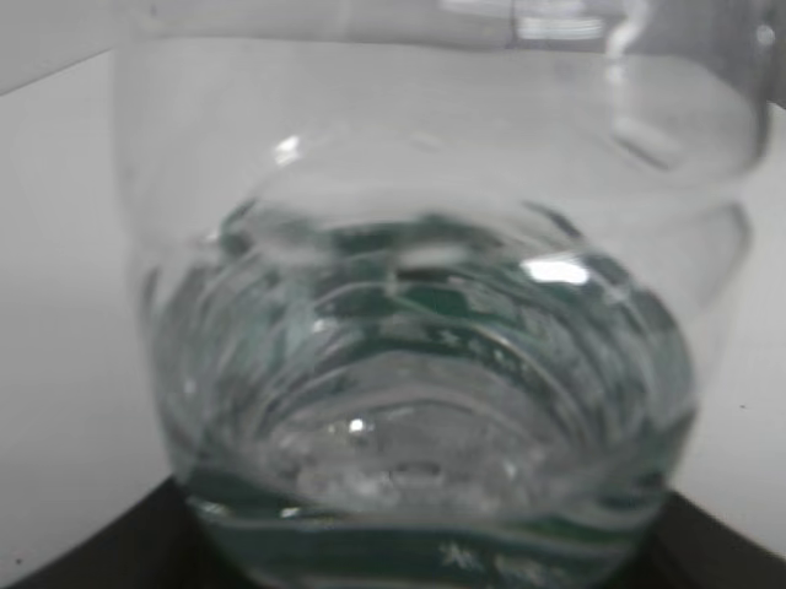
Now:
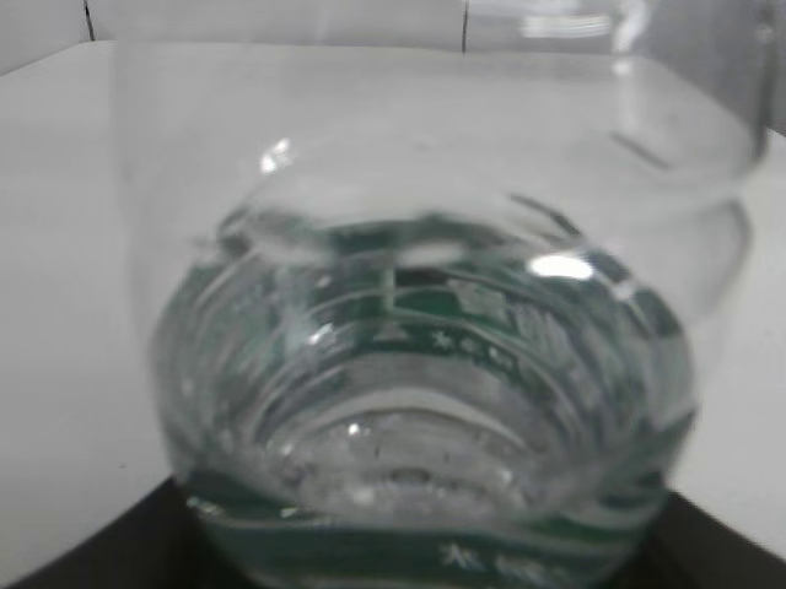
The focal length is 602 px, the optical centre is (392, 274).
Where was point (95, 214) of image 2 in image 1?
[169, 199]
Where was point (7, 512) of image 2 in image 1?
[115, 457]
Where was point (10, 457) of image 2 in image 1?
[113, 410]
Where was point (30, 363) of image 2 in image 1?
[123, 330]
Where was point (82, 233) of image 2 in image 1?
[159, 217]
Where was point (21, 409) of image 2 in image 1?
[119, 369]
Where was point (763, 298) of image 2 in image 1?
out of view
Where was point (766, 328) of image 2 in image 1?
out of view
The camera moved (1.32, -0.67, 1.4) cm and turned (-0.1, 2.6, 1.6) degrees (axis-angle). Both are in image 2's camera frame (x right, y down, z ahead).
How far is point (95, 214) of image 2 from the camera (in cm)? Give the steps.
In image 1: (169, 199)
Lens distortion: small
Without the rotation = (169, 199) rotated by (0.1, -2.6, -1.6) degrees = (135, 203)
Parallax in x = 135 - 95 = 40 px
Pixels from centre = 135 - 392 = -257 px
Depth = (focal length × move right - pixels from centre × move ahead) / parallax = (602 × 1.32 - (-257) × 1.4) / 40 = (794.64 - (-359.8)) / 40 = 1154.44 / 40 = 28.9 cm
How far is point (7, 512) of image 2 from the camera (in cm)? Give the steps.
In image 1: (115, 457)
Lens distortion: small
Without the rotation = (115, 457) rotated by (0.1, -2.6, -1.6) degrees = (87, 468)
Parallax in x = 87 - 7 = 80 px
Pixels from centre = 87 - 392 = -305 px
Depth = (focal length × move right - pixels from centre × move ahead) / parallax = (602 × 1.32 - (-305) × 1.4) / 80 = (794.64 - (-427)) / 80 = 1221.64 / 80 = 15.3 cm
